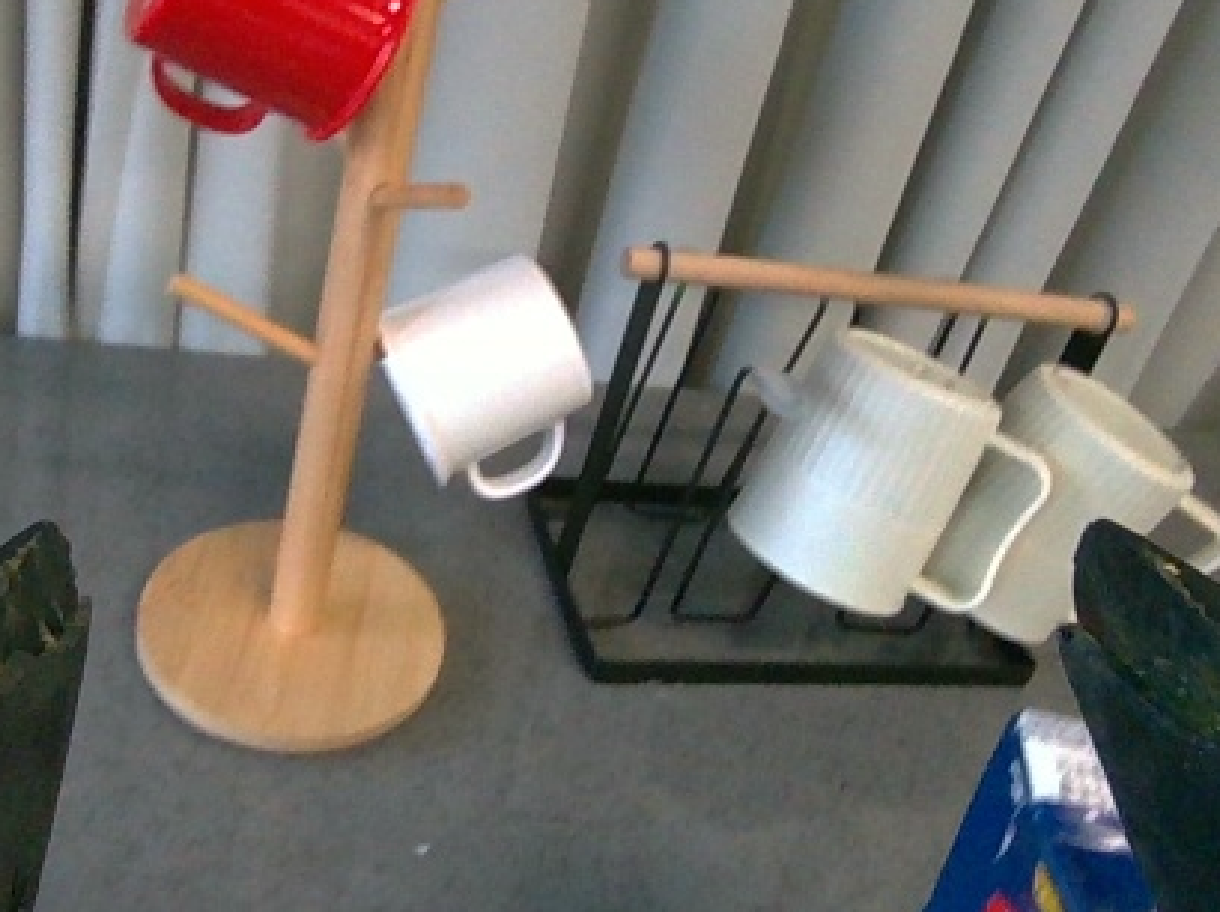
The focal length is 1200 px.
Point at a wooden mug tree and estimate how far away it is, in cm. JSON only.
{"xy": [290, 636], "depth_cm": 48.6}
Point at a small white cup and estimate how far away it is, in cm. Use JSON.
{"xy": [1120, 472], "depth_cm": 47.2}
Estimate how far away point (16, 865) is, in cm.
8.7
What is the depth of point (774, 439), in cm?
50.6
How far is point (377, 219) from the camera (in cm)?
40.7
